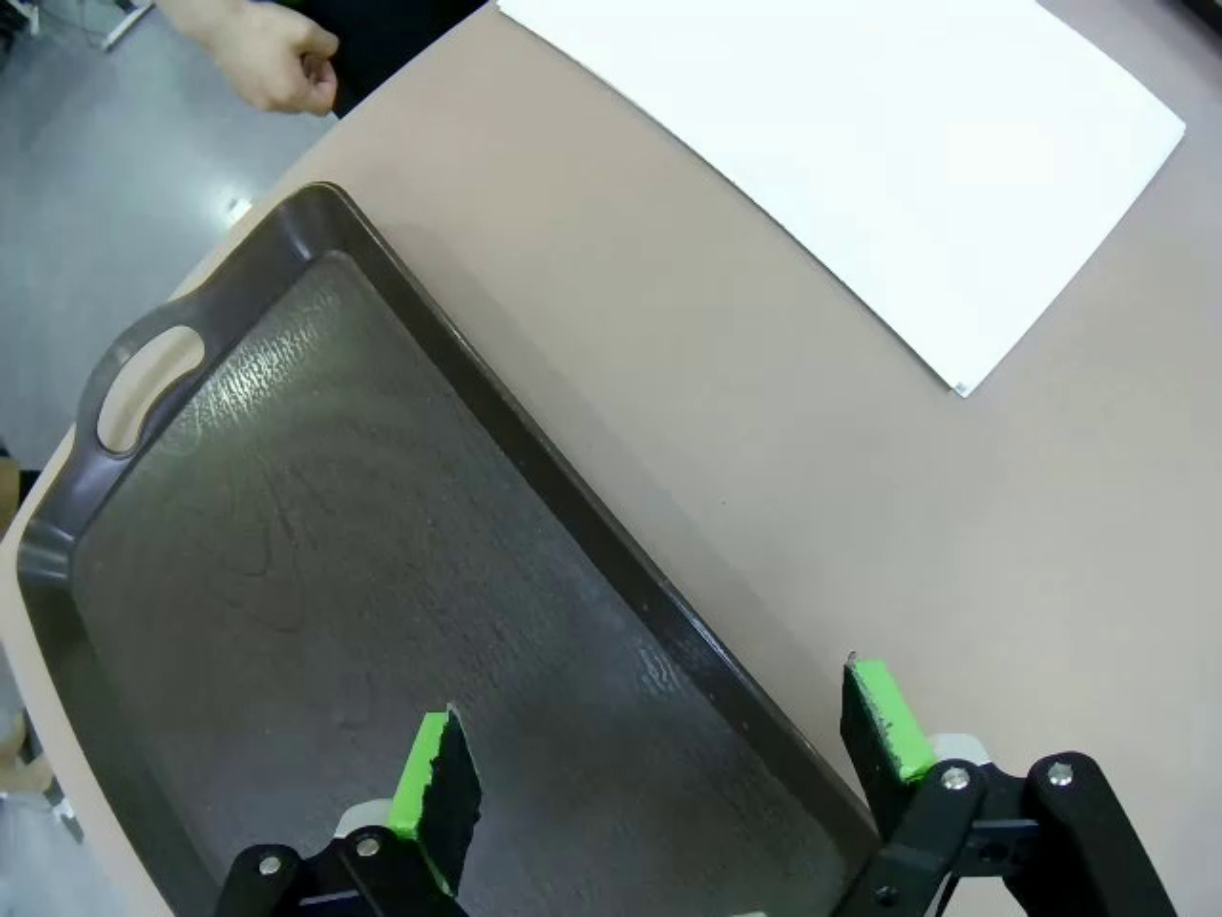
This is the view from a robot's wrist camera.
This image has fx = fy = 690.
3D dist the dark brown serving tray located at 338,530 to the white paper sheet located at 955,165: 29.1 centimeters
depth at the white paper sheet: 24.2 centimeters
